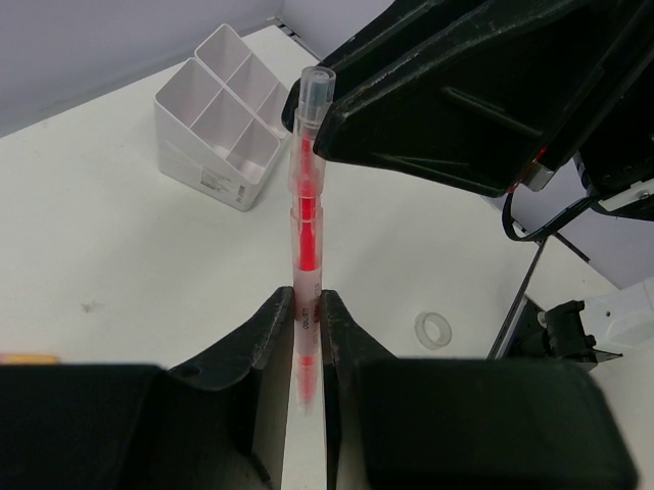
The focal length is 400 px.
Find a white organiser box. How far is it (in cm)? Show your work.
Pixel: (221, 133)
Endpoints: (185, 183), (256, 57)
Apparent size = sqrt((256 - 185)**2 + (183 - 57)**2) = 145 px
Real size ~ 21.7 cm
Distance from the camera = focal length * real size / apparent size = 400 * 21.7 / 145 = 59.9 cm
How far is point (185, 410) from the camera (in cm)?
4.3
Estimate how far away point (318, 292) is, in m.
0.141
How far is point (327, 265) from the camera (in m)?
0.584
